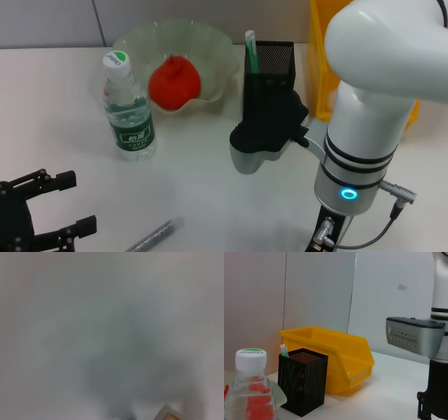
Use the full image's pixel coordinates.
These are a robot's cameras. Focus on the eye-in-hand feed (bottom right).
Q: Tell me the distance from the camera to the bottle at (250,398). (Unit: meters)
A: Roughly 0.269 m.
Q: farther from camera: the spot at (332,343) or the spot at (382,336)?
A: Probably the spot at (382,336).
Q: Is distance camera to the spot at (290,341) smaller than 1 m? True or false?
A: True.
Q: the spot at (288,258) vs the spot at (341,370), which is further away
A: I'd go with the spot at (288,258).
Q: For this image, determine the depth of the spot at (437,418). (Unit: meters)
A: 0.518 m.
